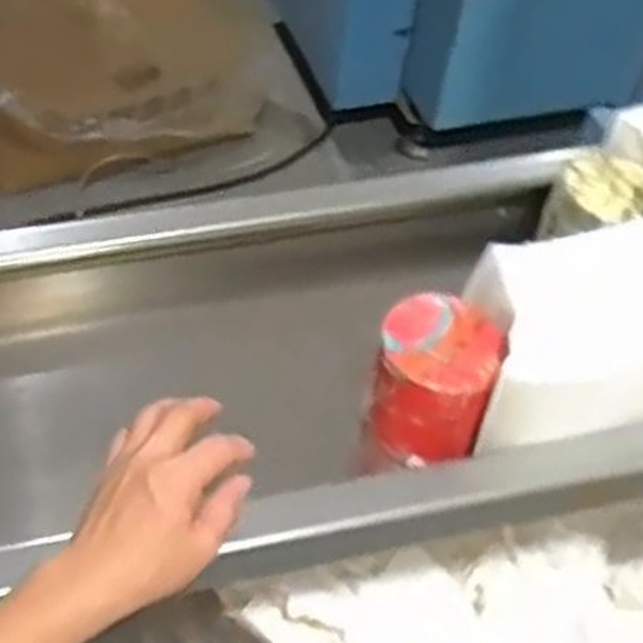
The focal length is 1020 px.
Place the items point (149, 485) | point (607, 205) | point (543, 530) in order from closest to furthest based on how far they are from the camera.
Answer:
point (149, 485)
point (607, 205)
point (543, 530)

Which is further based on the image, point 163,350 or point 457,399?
point 163,350

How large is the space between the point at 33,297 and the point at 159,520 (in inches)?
14.21

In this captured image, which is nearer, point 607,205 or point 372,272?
point 607,205

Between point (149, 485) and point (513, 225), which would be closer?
point (149, 485)

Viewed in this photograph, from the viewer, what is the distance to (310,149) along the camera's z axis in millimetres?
2336

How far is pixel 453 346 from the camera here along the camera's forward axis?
70.0 cm

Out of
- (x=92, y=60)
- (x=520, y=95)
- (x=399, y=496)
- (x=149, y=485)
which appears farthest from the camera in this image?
(x=520, y=95)

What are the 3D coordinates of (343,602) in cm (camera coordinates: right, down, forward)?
(1.8, 26.6, 99.3)

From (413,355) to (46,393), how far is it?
384 mm

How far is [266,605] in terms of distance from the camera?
3.229ft

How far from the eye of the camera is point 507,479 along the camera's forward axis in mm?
689

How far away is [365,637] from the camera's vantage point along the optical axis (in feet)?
3.267

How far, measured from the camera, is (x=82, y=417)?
93.7 centimetres

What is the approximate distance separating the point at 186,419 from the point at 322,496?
0.116 meters

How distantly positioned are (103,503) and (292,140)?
1.876m

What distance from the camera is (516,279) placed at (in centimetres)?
70.3

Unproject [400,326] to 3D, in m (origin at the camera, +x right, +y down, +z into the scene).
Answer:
(0.052, 0.003, 0.710)

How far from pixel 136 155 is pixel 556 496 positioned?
65.27 inches

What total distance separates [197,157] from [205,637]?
4.822 ft

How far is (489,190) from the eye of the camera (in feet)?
3.063

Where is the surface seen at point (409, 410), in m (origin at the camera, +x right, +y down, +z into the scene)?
(0.057, 0.060, 0.708)

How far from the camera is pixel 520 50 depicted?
2068mm
